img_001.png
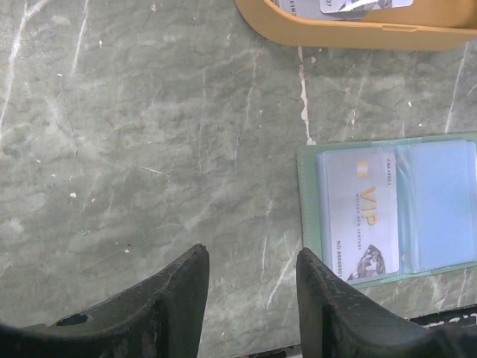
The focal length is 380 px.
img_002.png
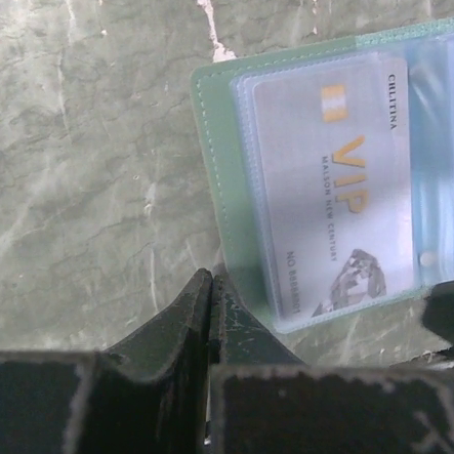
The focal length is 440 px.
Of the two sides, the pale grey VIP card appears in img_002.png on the right.
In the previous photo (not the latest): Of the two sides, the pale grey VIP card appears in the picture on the right.
